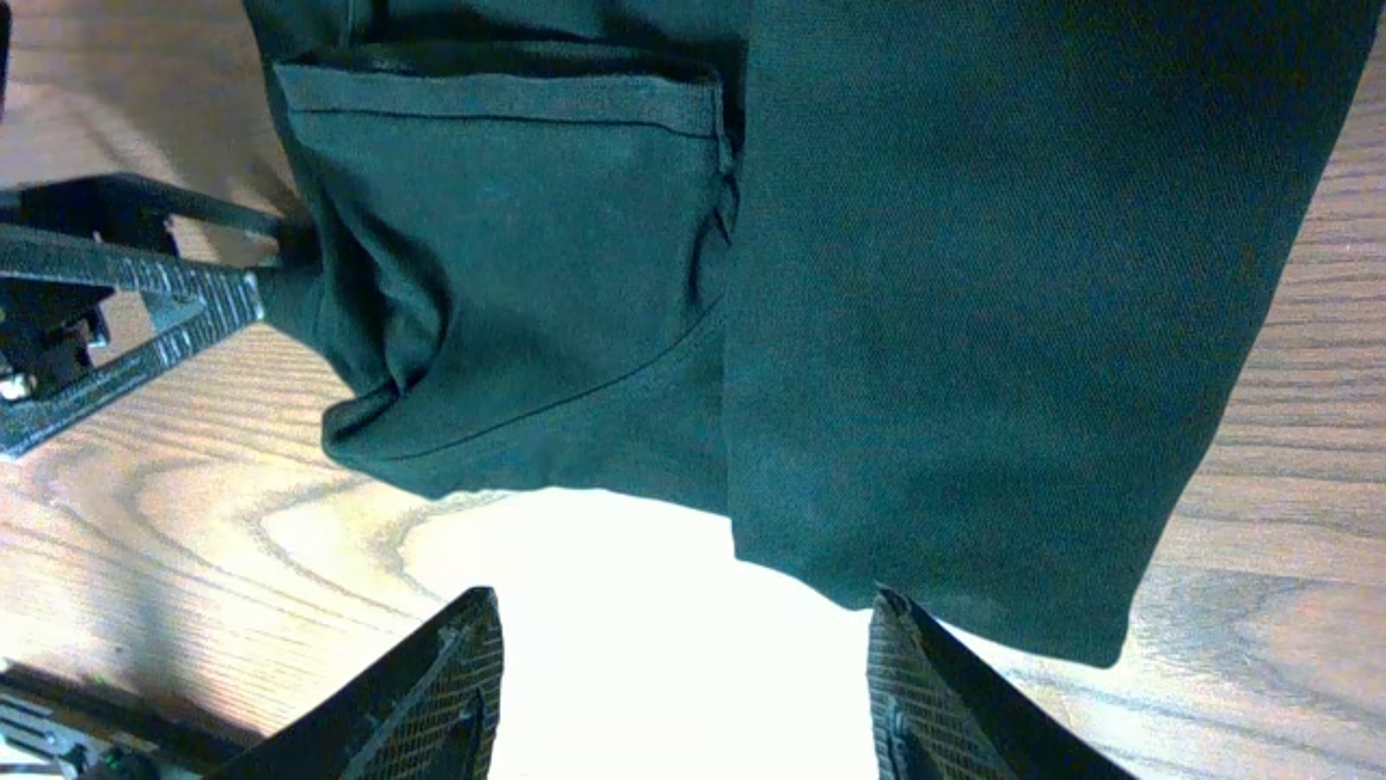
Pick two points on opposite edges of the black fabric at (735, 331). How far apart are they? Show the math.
True size ≈ 32.6 cm
Edge pixels: (286, 331), (1254, 331)
Size in the image = 1254 - 286 = 968 px
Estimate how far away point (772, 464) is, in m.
0.203
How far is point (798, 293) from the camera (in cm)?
18.9
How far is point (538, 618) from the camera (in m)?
0.318
